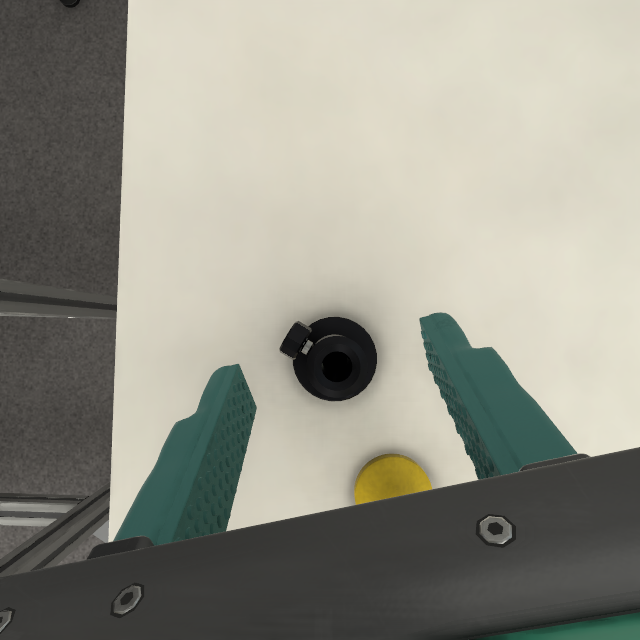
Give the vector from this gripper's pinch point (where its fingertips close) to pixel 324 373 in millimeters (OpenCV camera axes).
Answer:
(-3, 7, 33)

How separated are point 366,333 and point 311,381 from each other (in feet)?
0.184

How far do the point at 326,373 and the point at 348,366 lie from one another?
0.040 feet

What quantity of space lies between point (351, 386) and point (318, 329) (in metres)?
0.054

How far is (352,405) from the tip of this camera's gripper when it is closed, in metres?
0.080

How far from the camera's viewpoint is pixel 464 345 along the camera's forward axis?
120mm

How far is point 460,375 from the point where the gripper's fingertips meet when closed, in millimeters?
54

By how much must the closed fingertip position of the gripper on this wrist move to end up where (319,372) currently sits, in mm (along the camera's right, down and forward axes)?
(-5, 6, 24)

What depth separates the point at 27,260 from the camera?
3.281ft

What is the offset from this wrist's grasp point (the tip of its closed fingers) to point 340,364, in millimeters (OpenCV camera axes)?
(5, 7, 66)

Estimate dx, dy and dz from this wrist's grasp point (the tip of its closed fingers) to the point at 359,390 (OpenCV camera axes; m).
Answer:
(0.015, 0.021, 0.069)

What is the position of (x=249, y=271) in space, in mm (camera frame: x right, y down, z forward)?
(-38, -26, 228)

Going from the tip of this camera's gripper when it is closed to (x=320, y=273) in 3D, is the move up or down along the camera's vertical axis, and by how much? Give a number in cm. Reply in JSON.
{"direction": "up", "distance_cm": 4.1}

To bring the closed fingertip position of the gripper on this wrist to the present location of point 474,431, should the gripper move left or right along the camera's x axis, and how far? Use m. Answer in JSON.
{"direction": "right", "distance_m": 0.028}

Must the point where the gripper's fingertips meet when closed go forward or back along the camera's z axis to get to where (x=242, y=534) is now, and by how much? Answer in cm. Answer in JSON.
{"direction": "back", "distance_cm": 8.8}

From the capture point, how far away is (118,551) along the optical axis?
3.17 inches

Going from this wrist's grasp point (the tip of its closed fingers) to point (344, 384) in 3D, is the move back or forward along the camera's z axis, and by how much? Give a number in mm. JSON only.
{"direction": "forward", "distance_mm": 23}

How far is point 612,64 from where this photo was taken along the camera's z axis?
0.746 feet

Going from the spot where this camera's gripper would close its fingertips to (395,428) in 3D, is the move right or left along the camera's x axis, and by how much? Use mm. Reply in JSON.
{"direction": "right", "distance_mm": 35}

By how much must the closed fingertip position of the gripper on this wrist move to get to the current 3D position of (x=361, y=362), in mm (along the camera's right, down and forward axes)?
(12, 2, 23)
